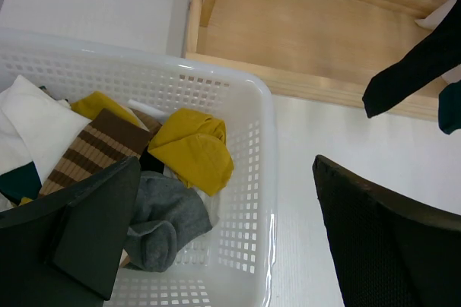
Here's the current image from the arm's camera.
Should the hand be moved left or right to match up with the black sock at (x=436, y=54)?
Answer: Right
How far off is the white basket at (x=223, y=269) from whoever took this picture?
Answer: About 33.8 cm
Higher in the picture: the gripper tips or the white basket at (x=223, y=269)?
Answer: The gripper tips
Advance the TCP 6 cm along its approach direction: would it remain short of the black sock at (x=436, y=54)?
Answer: Yes
